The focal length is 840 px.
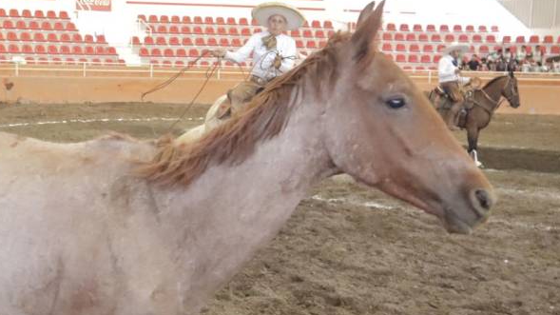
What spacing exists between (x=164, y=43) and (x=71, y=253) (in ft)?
90.8

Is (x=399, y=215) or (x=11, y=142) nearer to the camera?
(x=11, y=142)

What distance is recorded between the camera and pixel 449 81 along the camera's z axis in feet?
49.6

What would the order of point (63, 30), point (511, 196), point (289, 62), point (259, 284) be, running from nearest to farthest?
point (259, 284) → point (289, 62) → point (511, 196) → point (63, 30)

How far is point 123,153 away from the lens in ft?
9.05

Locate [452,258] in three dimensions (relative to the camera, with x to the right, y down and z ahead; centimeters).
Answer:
(140, 85, 729)

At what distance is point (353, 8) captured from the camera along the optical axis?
35915 mm

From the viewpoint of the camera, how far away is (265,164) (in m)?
2.61

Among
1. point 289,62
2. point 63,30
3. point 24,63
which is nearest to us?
point 289,62

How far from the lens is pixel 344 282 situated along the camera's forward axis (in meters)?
6.36

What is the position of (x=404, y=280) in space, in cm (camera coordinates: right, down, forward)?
(91, 93, 653)

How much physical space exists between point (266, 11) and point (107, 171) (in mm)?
5953

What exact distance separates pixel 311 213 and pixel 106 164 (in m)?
6.13

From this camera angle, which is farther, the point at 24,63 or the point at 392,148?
the point at 24,63

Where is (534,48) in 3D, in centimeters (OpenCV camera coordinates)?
(915, -395, 3338)

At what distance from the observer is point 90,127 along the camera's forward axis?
1583 cm

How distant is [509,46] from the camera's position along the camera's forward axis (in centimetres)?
3235

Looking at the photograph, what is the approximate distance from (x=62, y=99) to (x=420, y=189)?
19891mm

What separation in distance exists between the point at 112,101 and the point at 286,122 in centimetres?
2050

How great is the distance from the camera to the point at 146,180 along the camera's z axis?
2.61m

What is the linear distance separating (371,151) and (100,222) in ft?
2.77

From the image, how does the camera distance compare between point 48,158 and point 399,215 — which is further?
point 399,215

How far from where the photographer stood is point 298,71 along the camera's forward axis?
8.65ft
